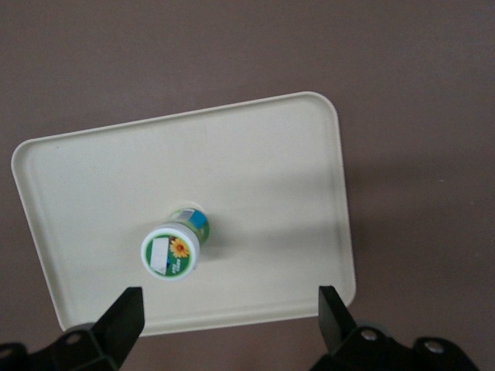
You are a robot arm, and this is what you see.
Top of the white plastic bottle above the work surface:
0.106 meters.
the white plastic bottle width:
0.047 meters.
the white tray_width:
0.270 meters.
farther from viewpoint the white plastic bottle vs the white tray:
The white tray.
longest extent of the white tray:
0.382 meters.
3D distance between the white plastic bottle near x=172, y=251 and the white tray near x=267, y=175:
0.142 meters.
